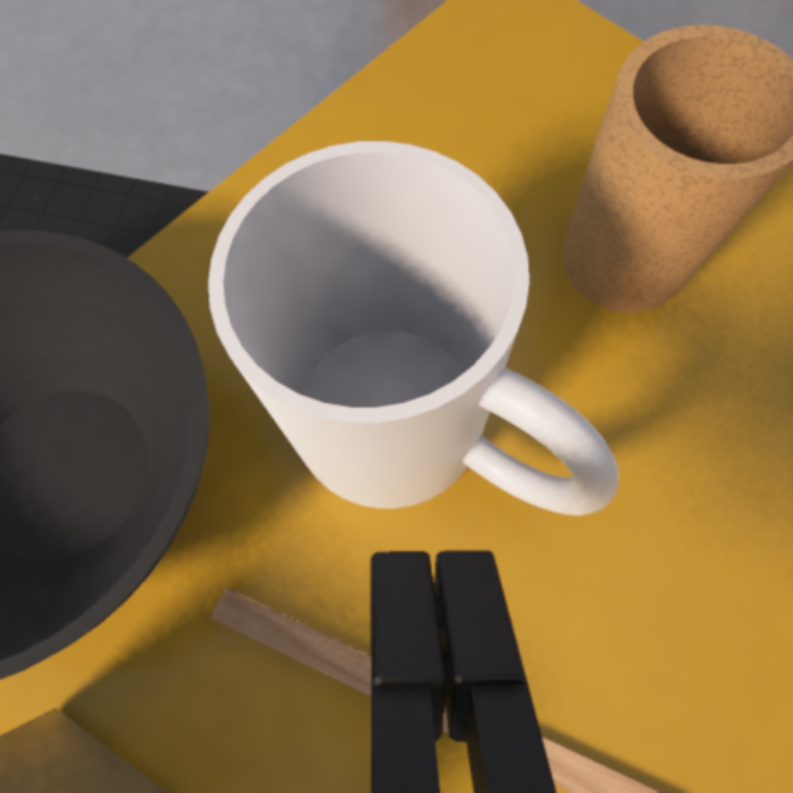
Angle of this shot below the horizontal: 70°
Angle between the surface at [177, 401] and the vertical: 35°
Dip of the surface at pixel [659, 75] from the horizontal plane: 89°
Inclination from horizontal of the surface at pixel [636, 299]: 87°
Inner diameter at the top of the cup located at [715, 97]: 42 mm
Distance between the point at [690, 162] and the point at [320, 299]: 106 mm
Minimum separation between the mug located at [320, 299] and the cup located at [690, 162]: 49 mm
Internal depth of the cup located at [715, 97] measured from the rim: 73 mm
